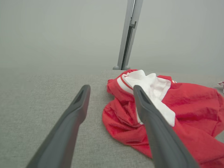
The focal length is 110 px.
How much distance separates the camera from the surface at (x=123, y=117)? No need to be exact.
roughly 7 in

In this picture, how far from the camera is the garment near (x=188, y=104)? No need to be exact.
roughly 8 in

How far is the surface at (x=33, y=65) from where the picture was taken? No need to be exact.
roughly 25 in

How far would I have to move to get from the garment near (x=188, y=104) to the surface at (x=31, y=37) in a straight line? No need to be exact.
roughly 27 in

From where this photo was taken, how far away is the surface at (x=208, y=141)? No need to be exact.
roughly 6 in

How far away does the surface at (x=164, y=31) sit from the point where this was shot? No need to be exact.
roughly 25 in

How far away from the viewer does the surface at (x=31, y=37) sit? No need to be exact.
roughly 22 in

